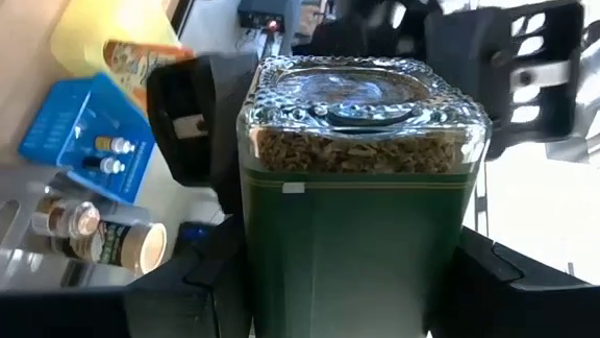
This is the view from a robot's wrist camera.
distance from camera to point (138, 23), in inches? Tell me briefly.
From the lens, point (138, 23) is about 18.1 in away.
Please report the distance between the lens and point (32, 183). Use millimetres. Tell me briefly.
Measured from the camera, point (32, 183) is 287 mm away.
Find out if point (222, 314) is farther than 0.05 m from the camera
yes
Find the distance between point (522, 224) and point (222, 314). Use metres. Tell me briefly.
The actual distance between point (522, 224) and point (222, 314) is close to 4.085 m.
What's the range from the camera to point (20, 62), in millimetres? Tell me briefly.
From the viewpoint of this photo, point (20, 62) is 331 mm away.
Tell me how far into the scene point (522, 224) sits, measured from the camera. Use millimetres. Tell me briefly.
From where the picture was taken, point (522, 224) is about 3406 mm away.
